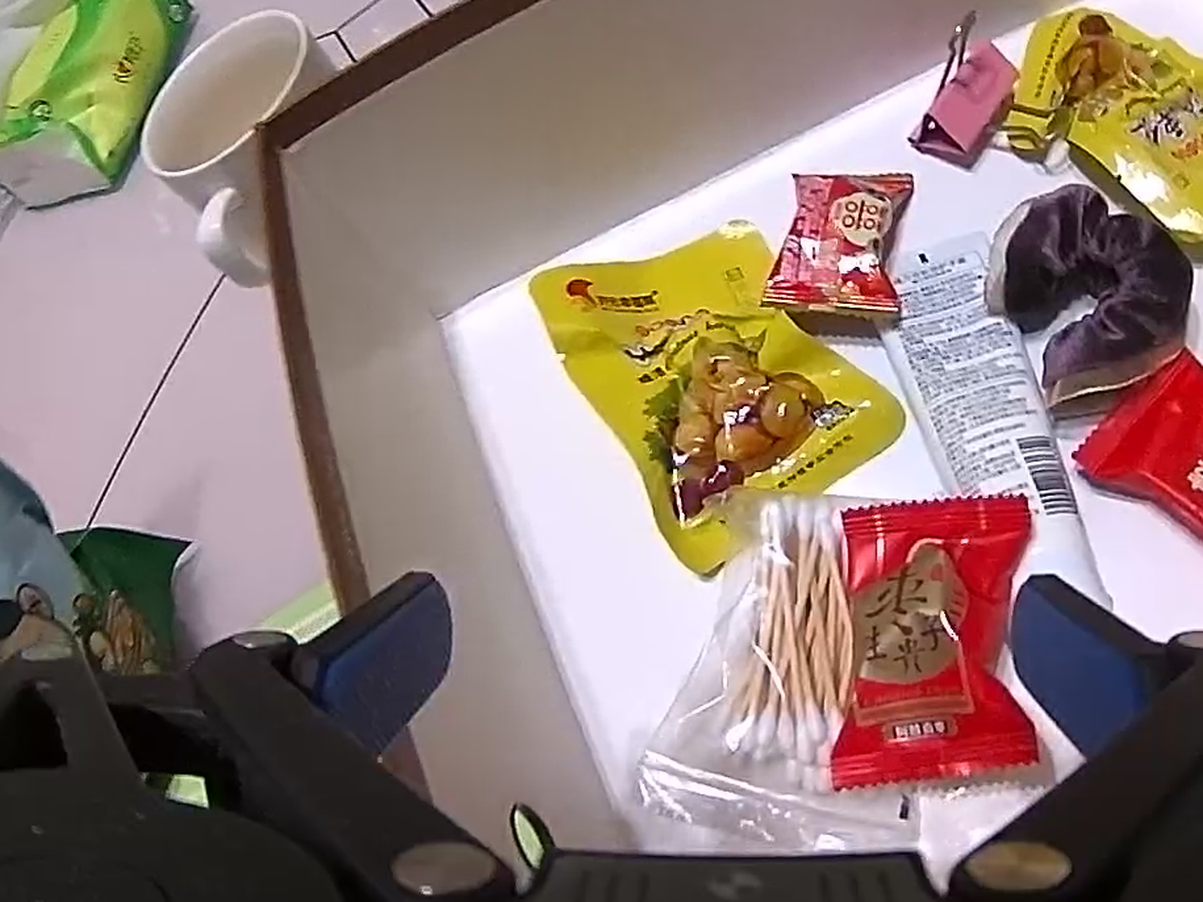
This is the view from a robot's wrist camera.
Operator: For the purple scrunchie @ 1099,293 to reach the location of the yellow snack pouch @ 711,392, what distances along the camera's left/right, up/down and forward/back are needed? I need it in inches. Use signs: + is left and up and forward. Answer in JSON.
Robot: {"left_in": 4.5, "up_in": -1.1, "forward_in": 0.7}
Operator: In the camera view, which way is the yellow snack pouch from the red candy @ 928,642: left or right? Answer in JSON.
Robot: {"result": "left"}
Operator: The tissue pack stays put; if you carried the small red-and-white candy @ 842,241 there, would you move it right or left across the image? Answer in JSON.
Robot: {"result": "left"}
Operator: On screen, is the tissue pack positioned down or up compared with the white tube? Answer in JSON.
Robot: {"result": "up"}
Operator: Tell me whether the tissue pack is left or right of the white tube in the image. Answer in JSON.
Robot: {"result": "left"}
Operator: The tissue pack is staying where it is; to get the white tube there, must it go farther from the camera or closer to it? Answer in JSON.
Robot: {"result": "farther"}
